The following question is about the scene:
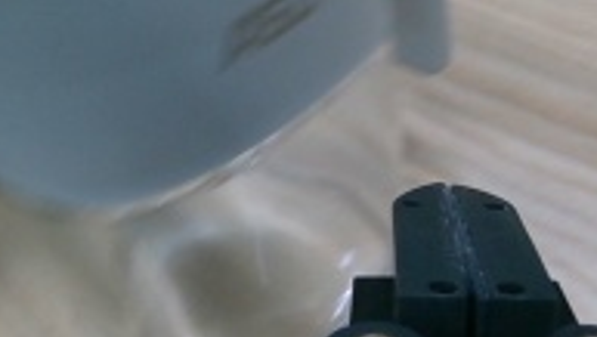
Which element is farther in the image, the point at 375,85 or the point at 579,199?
the point at 375,85

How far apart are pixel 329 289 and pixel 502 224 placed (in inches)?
3.13

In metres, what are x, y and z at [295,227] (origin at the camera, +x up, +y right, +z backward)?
(-0.016, 0.000, -0.185)

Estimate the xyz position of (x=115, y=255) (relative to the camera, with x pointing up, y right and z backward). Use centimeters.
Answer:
(-2.4, -4.9, -19.0)

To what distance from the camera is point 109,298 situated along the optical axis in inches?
7.06

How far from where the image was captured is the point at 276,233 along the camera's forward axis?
18.4 cm

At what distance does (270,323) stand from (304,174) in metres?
0.051

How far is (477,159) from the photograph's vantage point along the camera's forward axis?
0.629 feet

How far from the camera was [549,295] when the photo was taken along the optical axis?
0.075 m

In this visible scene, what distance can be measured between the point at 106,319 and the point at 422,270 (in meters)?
0.112

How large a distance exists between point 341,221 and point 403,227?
8.8 centimetres

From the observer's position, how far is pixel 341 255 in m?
0.175

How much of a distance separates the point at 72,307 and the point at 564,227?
12.9 cm

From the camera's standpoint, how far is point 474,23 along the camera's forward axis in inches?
9.52

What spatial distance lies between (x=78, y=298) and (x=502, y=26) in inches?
6.47

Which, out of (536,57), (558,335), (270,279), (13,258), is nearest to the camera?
(558,335)

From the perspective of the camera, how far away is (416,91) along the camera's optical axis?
21.9cm

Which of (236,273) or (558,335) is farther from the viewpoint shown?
(236,273)

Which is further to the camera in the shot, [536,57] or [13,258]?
[536,57]

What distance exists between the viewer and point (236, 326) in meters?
0.165

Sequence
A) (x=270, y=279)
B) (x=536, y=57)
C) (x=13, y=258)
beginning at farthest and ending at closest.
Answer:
1. (x=536, y=57)
2. (x=13, y=258)
3. (x=270, y=279)

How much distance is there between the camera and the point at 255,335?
0.531 feet

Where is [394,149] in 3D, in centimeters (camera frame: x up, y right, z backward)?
(0.5, 2.9, -20.1)
